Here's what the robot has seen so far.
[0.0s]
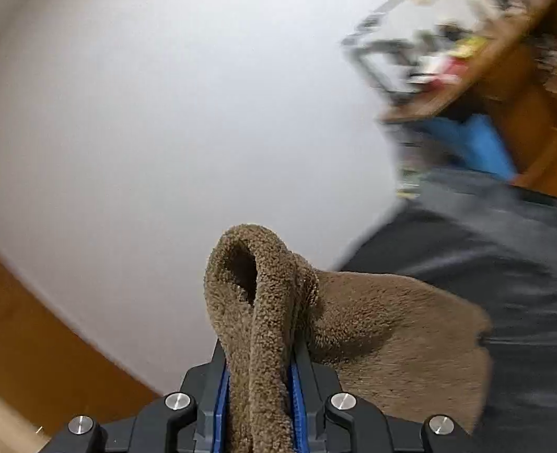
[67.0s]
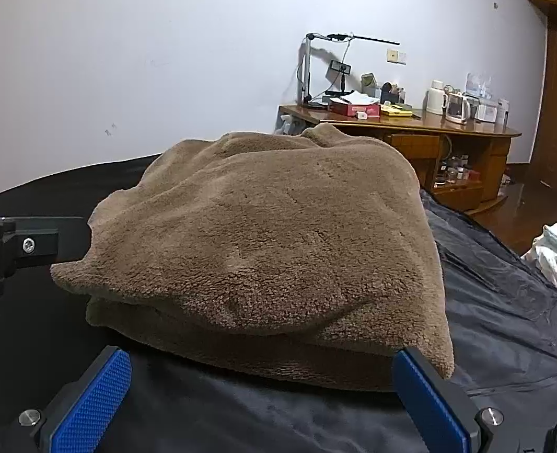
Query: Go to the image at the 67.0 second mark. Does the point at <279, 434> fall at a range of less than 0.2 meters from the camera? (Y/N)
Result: Y
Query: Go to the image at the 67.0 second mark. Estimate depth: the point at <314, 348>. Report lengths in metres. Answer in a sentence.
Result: Relative to the camera, the point at <314, 348> sits at a depth of 0.17 meters.
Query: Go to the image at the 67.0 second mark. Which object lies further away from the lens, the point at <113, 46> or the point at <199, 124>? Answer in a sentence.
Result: Ranking the point at <113, 46> and the point at <199, 124> by depth, the farther comes out as the point at <199, 124>.
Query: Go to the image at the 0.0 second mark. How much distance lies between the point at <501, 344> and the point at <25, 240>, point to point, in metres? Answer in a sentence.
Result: The Euclidean distance from the point at <501, 344> to the point at <25, 240> measures 2.38 meters.
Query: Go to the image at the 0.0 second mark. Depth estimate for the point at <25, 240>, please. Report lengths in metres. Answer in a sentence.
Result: The image puts the point at <25, 240> at a depth of 1.68 meters.
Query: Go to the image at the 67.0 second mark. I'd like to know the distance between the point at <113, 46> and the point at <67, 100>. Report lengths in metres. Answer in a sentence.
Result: Going straight from the point at <113, 46> to the point at <67, 100> covers 0.35 meters.
